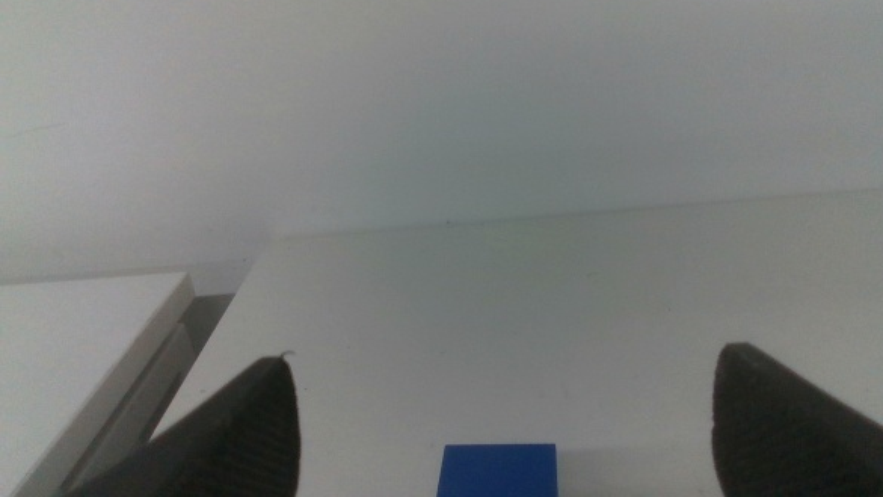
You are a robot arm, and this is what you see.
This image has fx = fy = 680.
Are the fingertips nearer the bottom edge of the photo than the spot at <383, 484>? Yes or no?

No

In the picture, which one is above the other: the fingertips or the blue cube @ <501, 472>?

The fingertips

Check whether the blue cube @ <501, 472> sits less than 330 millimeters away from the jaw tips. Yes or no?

Yes

